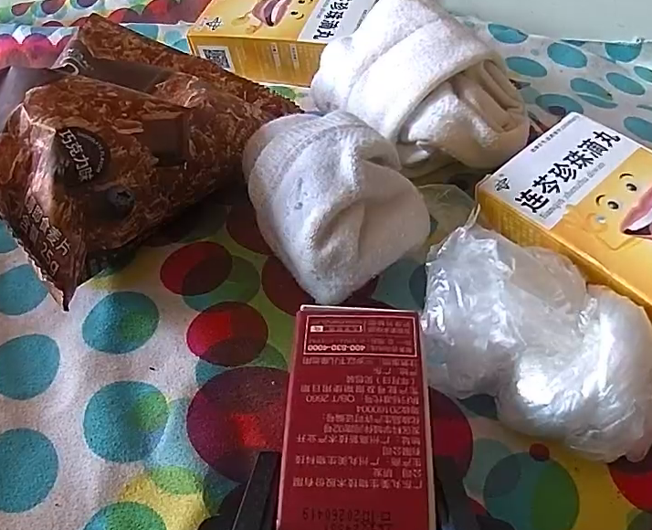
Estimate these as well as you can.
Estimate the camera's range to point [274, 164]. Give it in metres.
Roughly 0.152 metres.
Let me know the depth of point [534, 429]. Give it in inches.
Roughly 4.6 inches.
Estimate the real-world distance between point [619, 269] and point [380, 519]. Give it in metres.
Roughly 0.087 metres.
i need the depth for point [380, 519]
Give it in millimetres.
Roughly 90 millimetres.
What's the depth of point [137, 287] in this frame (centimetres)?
Roughly 17.1 centimetres.
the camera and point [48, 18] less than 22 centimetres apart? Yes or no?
No.
